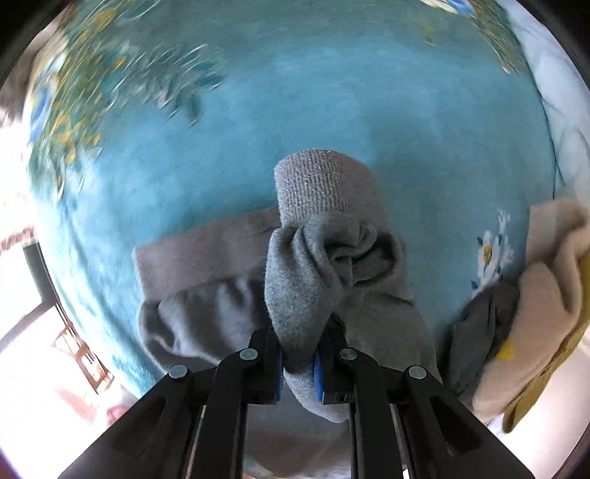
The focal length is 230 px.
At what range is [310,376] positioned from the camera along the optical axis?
0.088 meters

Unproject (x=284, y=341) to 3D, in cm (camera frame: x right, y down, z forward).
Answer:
(-0.4, 3.7, 8.4)

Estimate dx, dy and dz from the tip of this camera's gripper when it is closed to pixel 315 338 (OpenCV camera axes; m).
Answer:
(0.008, 0.000, -0.047)

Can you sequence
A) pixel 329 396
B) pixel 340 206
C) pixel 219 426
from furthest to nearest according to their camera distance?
pixel 340 206 > pixel 329 396 > pixel 219 426

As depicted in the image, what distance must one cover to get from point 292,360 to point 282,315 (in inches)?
0.78

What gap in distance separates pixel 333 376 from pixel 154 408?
0.196 ft

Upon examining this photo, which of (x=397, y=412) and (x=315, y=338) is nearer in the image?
(x=397, y=412)

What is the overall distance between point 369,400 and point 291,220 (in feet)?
0.266

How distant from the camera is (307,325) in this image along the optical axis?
0.271ft

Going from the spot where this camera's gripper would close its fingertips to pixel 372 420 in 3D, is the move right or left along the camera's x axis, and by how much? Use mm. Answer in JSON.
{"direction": "right", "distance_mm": 20}

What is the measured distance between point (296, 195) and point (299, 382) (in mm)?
87

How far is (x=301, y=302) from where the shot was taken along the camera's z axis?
0.275ft

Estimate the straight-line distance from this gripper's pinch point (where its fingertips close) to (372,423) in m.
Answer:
0.090

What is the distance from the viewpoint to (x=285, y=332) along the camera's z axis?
8.4cm

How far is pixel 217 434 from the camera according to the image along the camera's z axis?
40 millimetres

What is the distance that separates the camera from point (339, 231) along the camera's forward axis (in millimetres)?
96

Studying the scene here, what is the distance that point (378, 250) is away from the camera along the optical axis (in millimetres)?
115

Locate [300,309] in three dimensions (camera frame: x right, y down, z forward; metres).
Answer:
(0.002, 0.023, 0.084)

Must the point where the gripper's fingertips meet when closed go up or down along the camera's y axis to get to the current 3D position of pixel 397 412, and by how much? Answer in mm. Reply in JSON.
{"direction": "down", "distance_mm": 22}

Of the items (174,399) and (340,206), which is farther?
(340,206)

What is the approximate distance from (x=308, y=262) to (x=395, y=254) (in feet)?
0.183

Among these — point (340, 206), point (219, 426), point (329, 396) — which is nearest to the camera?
point (219, 426)

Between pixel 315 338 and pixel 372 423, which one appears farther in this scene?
pixel 315 338

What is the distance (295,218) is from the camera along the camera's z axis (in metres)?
0.105

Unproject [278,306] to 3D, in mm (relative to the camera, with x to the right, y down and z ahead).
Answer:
(-7, 23, 87)

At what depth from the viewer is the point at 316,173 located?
10.6cm
